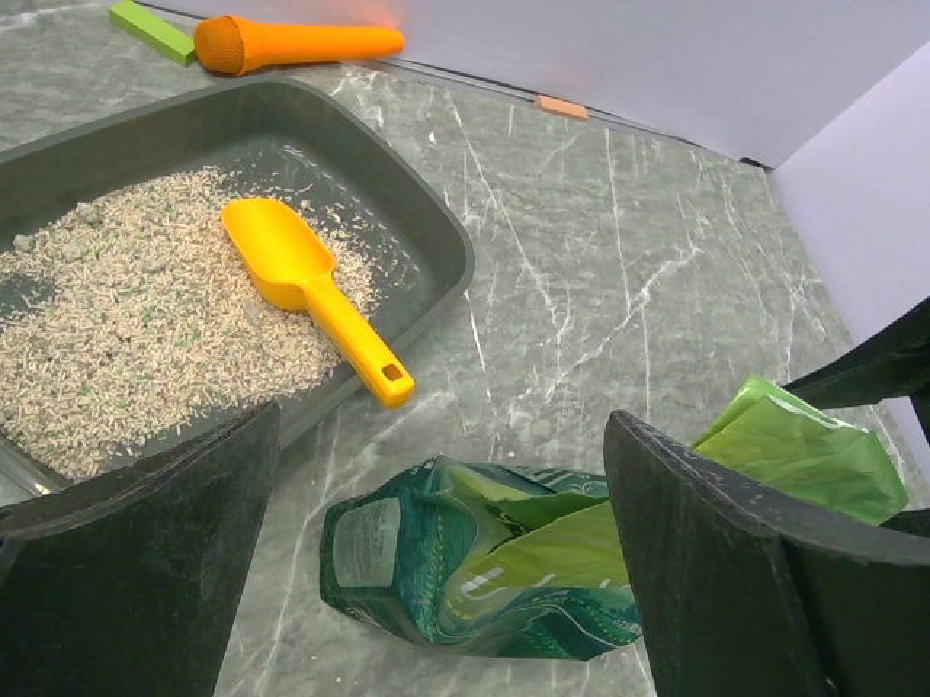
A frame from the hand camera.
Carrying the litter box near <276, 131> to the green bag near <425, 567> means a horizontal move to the right in the frame.
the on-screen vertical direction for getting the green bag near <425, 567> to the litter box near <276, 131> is up
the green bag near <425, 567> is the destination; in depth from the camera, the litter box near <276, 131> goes closer
